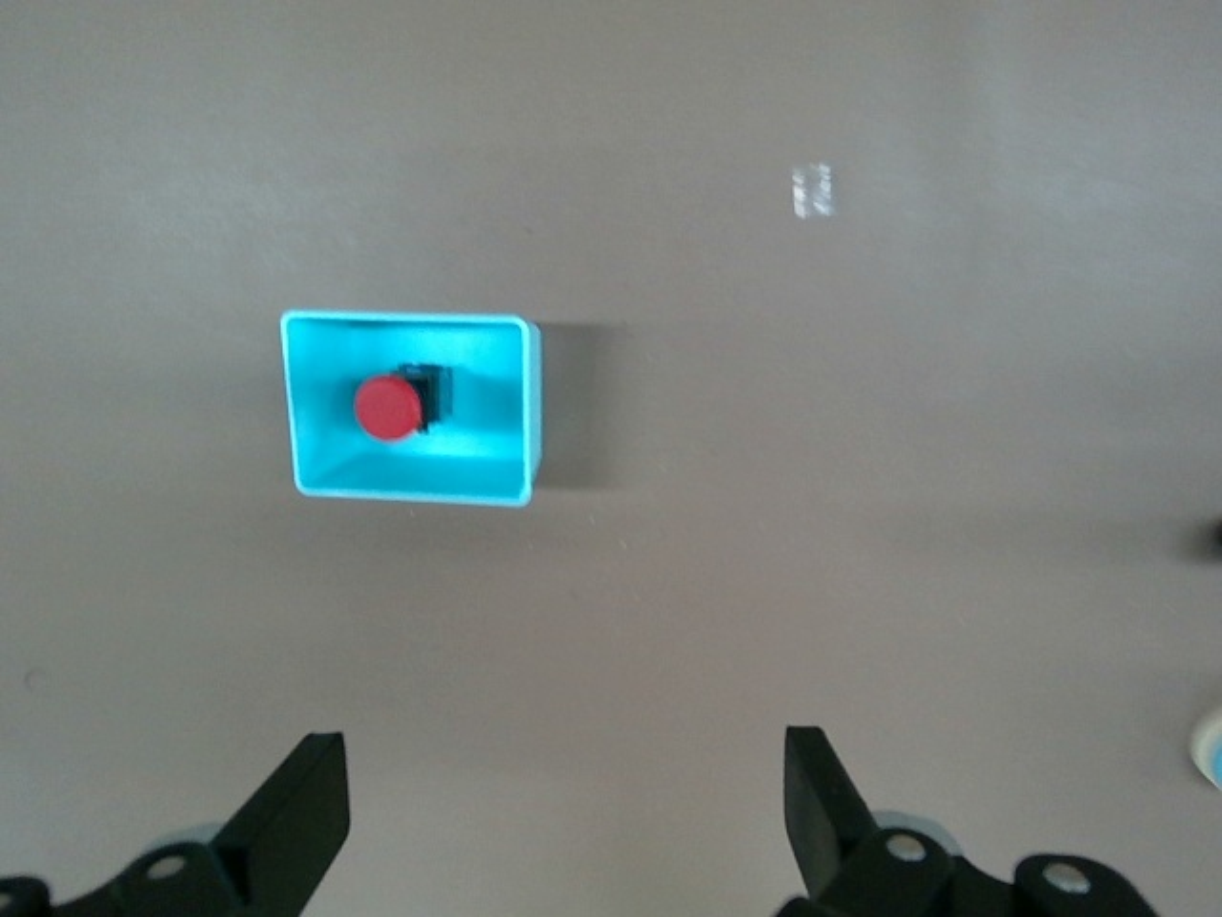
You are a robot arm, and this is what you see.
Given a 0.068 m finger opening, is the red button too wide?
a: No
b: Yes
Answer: a
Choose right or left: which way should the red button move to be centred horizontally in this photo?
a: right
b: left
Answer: a
